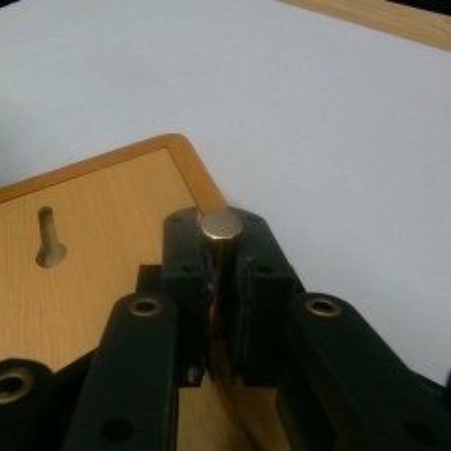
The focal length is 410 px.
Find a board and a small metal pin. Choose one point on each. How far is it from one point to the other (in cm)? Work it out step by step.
Board: pixel (17, 318), depth ≈ 10.4 cm
Small metal pin: pixel (222, 224), depth ≈ 9.2 cm
Offset in the image plane ≈ 5.6 cm
Depth offset = 10.4 - 9.2 = 1.2 cm
Straight-line distance = √(offset in the image plane² + depth offset²) = √(5.6² + 1.2²) = 5.7 cm
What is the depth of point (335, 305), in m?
0.071
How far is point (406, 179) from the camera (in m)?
0.187
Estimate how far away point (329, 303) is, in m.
0.072
